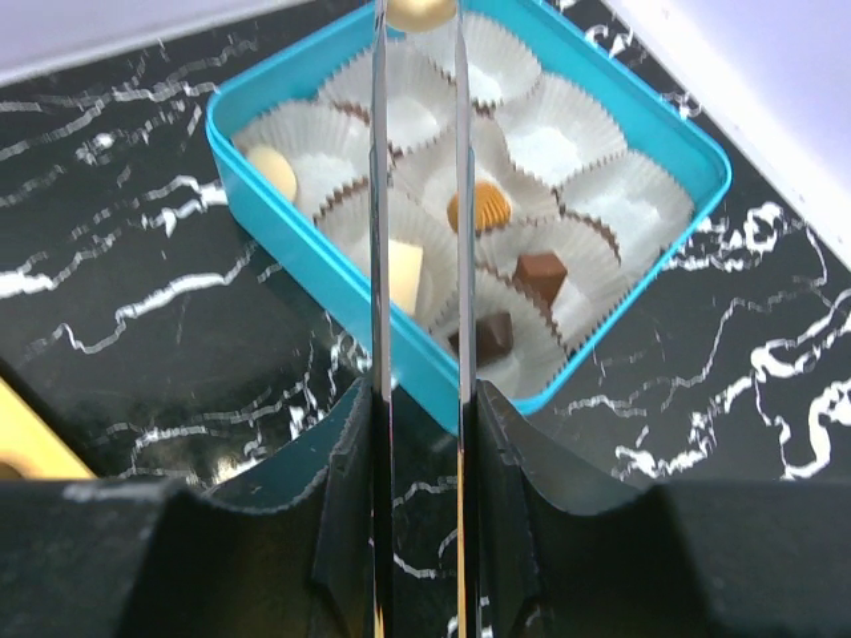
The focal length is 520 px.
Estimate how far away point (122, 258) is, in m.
0.241
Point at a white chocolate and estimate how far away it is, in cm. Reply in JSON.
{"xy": [263, 158], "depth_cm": 25.4}
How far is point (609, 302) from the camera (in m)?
0.245
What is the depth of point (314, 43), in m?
0.236
